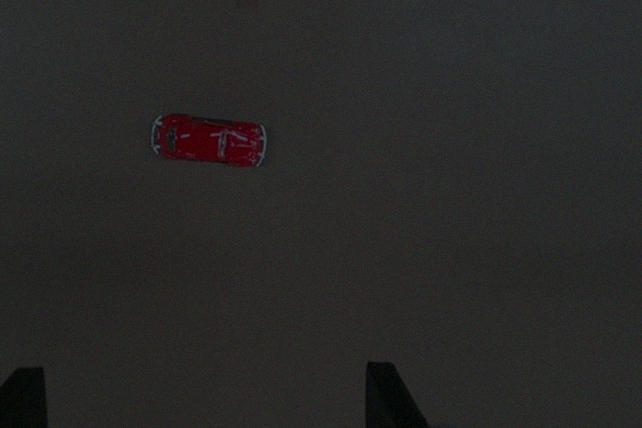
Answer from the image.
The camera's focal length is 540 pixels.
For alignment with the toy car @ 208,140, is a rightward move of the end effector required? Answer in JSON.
{"result": false}

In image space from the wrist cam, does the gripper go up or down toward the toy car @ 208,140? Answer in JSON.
{"result": "up"}

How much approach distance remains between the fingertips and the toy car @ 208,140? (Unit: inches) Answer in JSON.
{"result_in": 15.1}

